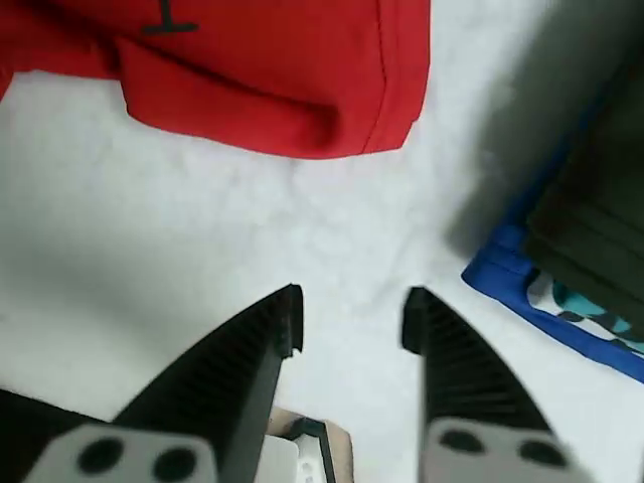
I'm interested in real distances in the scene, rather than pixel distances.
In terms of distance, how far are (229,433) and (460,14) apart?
0.154 metres

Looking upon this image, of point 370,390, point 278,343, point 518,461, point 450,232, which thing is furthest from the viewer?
point 370,390

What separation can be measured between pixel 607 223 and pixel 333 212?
3.98 inches

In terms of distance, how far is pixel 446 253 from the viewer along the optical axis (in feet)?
0.665

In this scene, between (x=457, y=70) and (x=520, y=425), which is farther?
(x=457, y=70)

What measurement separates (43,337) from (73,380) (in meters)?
0.029

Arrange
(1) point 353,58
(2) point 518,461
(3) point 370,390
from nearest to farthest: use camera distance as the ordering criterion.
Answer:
1. (2) point 518,461
2. (1) point 353,58
3. (3) point 370,390

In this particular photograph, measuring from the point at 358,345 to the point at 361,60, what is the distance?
5.21 inches

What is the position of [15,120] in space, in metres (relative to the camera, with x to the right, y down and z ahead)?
(-0.127, -0.049, 0.182)

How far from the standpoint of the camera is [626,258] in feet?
0.449

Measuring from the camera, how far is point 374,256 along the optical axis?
204mm

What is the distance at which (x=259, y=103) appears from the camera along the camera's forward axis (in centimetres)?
17.3

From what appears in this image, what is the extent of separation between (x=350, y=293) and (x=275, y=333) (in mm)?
101

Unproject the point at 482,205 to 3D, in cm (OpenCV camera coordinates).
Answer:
(6.4, -1.5, 19.2)

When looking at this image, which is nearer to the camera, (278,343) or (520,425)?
(520,425)

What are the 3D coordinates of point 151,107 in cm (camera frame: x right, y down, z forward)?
(-6.9, -5.1, 17.3)

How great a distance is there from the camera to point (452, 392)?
0.298 feet

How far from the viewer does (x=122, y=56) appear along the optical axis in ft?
0.546

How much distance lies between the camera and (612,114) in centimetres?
13.7

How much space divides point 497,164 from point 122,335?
0.193 m

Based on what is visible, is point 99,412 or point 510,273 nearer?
point 510,273

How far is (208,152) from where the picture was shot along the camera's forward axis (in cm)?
18.6

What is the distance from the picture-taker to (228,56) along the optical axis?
0.165 m
